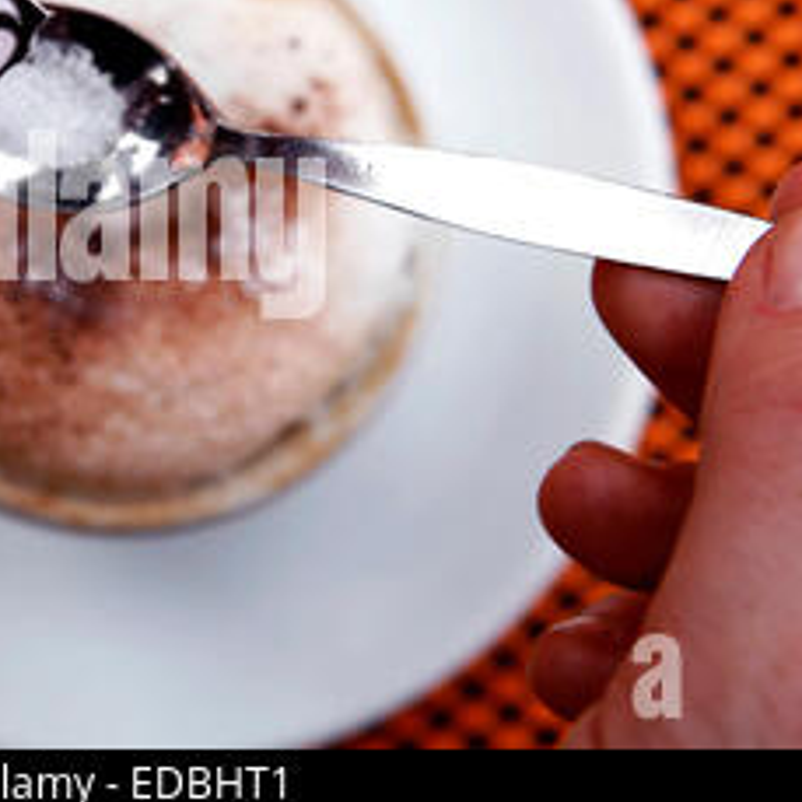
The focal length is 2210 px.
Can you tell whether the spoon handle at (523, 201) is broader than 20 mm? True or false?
false
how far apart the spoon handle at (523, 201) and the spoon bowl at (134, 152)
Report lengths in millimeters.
around 51 mm
